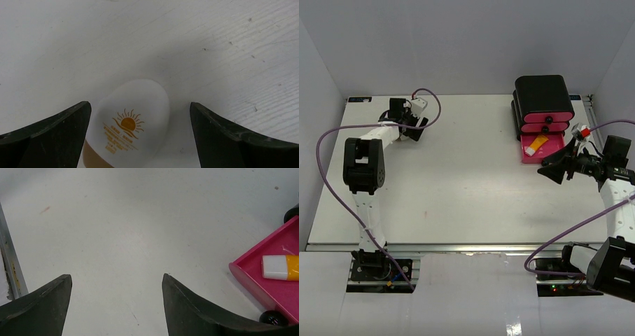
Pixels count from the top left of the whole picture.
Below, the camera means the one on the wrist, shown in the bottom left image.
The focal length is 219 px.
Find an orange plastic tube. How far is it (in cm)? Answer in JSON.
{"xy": [290, 268], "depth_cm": 28.2}
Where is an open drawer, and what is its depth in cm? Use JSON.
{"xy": [284, 244], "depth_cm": 31.3}
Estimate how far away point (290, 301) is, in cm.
28.5
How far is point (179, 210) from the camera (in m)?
0.410
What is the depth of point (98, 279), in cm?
39.5
